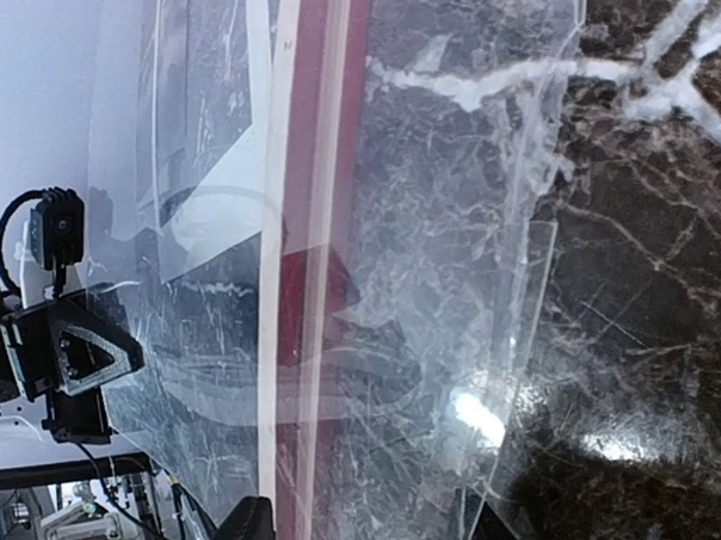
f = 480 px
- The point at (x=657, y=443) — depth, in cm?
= 6.5
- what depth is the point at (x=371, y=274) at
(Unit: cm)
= 13.4
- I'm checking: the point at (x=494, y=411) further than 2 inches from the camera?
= yes
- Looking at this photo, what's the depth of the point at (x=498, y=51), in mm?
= 89
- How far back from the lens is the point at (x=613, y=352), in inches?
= 2.9
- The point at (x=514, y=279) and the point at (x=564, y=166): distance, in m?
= 0.024
